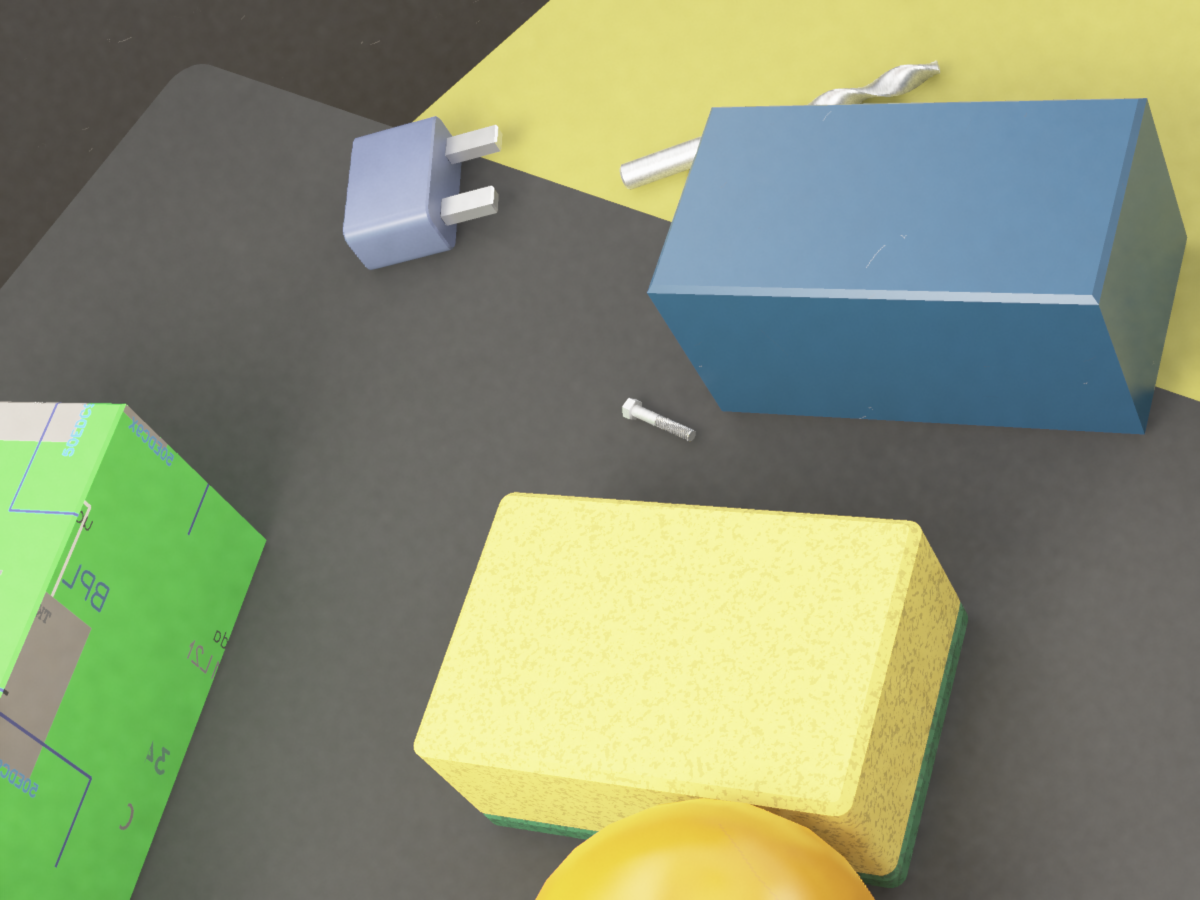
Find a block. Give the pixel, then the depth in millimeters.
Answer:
(928,262), 445 millimeters

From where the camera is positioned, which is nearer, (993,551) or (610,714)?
(610,714)

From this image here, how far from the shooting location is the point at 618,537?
17.85 inches

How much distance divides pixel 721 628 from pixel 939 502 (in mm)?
72

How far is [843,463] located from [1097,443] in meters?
0.058

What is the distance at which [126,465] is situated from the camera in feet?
1.635

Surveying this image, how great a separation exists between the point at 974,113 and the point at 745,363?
0.076 m

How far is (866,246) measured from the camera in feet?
1.489

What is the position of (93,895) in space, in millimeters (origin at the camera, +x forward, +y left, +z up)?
(492, 118, -103)

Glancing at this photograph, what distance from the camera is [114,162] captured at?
65.8 centimetres

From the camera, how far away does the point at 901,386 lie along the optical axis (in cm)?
47.5

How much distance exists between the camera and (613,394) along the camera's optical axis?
0.529 m

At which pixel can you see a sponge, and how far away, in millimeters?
[699,670], 428 millimeters

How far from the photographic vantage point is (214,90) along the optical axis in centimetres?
65.7

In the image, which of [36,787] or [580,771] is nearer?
[580,771]

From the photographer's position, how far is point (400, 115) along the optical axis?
90.3cm

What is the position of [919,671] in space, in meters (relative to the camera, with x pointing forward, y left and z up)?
(0.430, -0.065, -0.045)

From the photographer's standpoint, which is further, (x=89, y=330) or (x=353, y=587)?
(x=89, y=330)

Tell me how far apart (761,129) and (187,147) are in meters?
0.232
